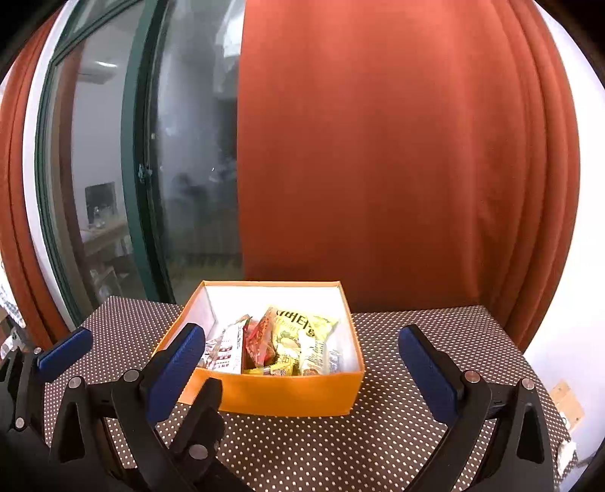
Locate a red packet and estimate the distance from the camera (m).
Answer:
(261, 337), 0.344 m

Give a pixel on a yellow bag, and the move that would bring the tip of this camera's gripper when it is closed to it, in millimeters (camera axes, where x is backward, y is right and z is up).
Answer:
(299, 329), offset (-265, -6, -89)

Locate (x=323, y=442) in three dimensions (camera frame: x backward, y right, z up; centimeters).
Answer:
(-25.9, 3.1, -26.9)

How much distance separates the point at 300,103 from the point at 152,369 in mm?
437

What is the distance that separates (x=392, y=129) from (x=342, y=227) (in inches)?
8.84

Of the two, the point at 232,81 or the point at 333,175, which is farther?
the point at 232,81

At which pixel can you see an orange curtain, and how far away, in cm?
[397, 151], 38.8 cm

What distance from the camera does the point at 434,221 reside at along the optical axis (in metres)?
0.446

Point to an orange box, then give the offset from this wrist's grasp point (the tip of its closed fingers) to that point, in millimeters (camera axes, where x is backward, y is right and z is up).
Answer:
[287, 394], offset (-140, -20, -143)

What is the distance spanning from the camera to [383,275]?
51.3cm

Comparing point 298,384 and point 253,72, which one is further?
point 253,72

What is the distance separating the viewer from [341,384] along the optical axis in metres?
0.263

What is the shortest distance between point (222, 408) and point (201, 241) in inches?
21.80

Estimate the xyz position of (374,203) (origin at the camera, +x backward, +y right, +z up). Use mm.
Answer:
(-439, 144, 109)

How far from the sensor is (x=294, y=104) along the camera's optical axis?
1.174ft

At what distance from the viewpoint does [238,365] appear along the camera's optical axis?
0.301 meters

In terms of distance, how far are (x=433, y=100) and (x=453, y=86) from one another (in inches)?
2.83

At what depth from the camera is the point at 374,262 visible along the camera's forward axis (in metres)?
0.500

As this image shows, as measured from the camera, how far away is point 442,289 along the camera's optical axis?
525 mm

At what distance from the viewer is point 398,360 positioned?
40.6cm

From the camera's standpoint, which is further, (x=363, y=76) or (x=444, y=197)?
(x=444, y=197)

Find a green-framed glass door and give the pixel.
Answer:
[140, 170]
